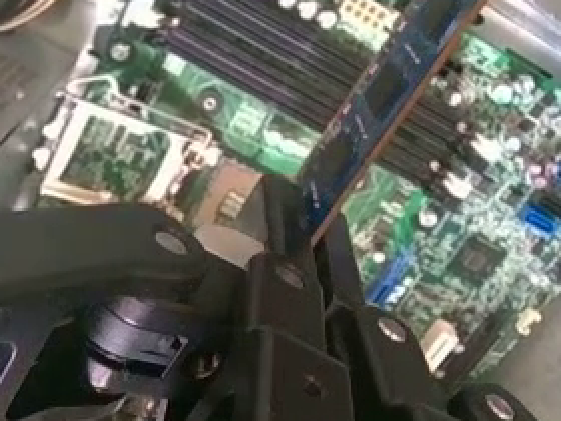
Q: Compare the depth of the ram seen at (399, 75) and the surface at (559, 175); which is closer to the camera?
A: Pretty sure it's the ram seen at (399, 75).
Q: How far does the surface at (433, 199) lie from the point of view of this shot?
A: 35.4 cm or so.
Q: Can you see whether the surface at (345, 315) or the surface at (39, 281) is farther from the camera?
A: The surface at (345, 315), I'd say.
